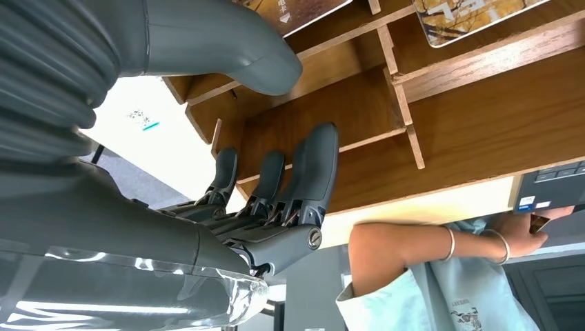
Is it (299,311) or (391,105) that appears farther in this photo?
(299,311)

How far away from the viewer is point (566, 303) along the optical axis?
8.883 ft

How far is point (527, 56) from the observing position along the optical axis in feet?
0.519

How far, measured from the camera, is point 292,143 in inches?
6.69

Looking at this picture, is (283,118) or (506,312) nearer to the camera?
(283,118)

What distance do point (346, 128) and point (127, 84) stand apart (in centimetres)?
17.5

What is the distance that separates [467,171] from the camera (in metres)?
0.145

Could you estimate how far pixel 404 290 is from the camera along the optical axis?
0.409m

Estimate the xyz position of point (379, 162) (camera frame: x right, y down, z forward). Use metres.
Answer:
(0.050, -0.004, 0.169)

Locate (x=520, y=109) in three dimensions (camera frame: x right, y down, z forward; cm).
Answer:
(11.6, -3.1, 14.9)

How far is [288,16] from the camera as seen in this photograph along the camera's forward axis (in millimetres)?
114

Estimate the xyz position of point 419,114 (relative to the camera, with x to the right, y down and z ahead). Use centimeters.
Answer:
(7.6, -3.3, 17.5)

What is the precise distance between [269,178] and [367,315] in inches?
13.08

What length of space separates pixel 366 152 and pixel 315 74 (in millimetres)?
55

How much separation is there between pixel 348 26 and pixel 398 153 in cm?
7.5

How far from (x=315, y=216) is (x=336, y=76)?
0.300 ft

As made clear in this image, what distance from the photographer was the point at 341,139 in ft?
0.512

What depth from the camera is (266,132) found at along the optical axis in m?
0.184

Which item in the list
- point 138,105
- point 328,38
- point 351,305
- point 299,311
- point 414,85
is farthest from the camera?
point 299,311

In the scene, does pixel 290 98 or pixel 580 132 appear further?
pixel 290 98

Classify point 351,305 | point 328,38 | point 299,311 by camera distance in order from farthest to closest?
point 299,311 → point 351,305 → point 328,38

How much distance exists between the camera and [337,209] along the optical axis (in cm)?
16.7

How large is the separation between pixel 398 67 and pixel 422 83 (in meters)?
0.049
